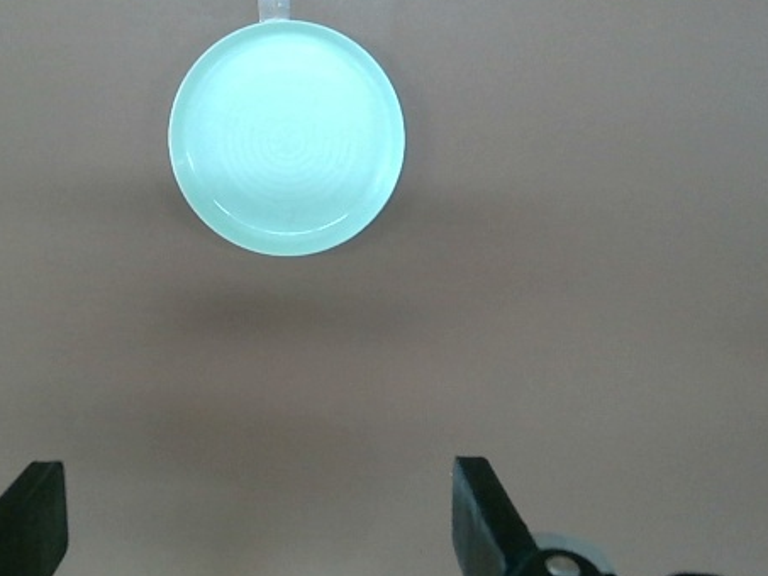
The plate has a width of 185 mm.
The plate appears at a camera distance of 527 mm.
